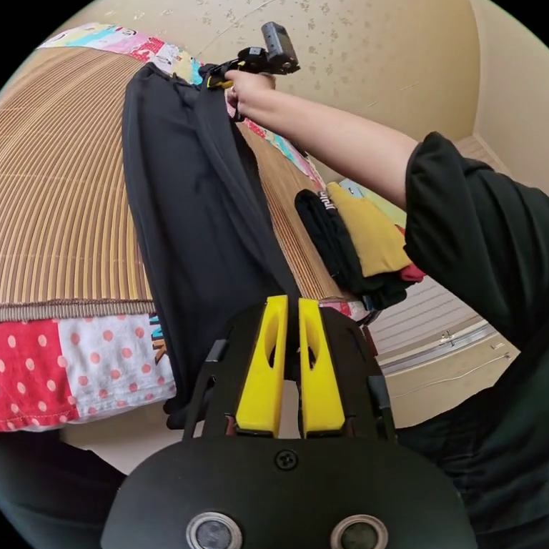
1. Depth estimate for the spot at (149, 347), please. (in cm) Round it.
~17 cm
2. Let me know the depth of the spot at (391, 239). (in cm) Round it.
~64 cm
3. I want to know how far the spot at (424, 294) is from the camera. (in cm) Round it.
~208 cm
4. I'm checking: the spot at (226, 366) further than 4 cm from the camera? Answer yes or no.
yes
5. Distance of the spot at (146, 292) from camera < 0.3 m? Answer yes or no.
yes
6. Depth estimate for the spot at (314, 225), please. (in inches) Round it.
~27 in
